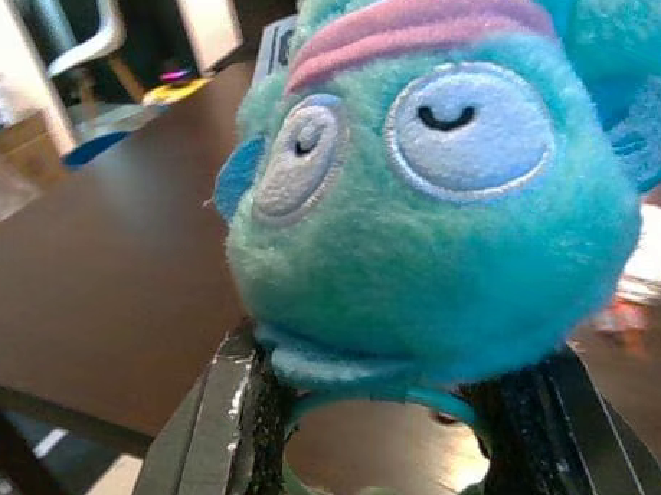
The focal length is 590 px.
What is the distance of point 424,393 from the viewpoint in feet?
0.265

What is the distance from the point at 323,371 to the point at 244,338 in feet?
0.058

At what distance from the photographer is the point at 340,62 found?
8.5cm

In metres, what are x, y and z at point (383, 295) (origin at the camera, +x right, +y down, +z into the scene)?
(0.007, 0.006, 0.074)

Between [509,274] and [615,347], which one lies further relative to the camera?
[615,347]

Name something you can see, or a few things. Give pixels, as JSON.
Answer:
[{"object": "plush key ring", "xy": [442, 186]}]

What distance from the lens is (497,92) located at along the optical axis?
76 millimetres

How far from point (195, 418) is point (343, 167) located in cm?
3.9

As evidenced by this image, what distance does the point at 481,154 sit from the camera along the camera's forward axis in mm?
74

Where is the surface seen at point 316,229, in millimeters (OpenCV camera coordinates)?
(-2, -2, 79)

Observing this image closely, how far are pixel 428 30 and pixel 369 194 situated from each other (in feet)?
0.081

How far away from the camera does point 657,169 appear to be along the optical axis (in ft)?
0.274

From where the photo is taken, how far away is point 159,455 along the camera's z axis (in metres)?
0.075

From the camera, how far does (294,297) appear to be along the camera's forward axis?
80 mm

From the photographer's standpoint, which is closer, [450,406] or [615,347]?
[450,406]

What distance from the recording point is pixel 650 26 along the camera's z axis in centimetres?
8.5

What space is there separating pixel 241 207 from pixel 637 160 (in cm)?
5.9
